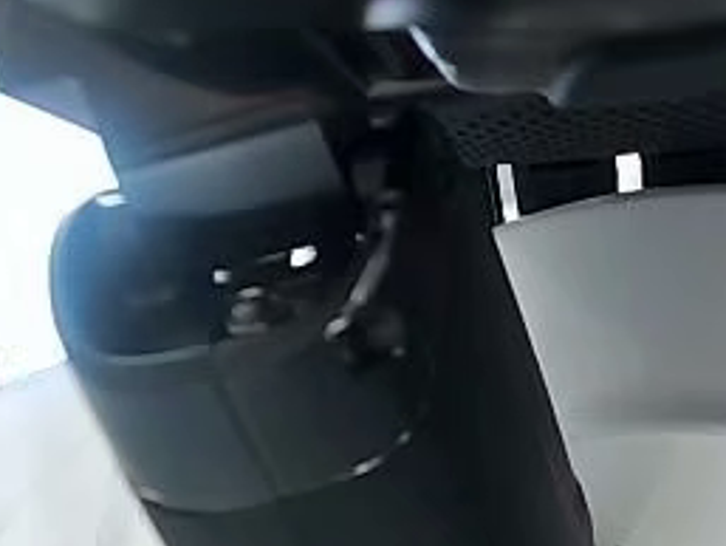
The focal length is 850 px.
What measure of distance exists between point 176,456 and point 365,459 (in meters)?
0.013

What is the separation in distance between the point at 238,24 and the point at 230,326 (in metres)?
0.019

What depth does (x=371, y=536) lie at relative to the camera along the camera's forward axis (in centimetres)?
6.2

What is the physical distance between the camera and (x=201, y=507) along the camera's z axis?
0.065m

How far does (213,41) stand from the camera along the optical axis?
59mm

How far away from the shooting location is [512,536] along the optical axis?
0.066 metres

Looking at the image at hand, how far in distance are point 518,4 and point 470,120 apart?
2.4cm

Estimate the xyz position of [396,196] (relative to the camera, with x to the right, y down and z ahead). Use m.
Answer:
(0.003, -0.005, 0.060)

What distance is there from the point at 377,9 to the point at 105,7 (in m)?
0.016

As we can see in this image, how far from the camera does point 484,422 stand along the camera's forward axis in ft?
0.207

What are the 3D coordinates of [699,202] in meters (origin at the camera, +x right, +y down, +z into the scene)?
(0.049, -0.011, 0.119)

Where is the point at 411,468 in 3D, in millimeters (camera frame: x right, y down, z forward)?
(3, 14, 60)

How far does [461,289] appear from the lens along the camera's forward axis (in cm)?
6.3

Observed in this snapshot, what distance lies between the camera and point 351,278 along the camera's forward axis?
5.8 centimetres

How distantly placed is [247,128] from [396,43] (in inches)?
0.45

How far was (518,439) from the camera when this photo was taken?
6.6 cm

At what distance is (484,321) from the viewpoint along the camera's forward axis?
2.54 inches
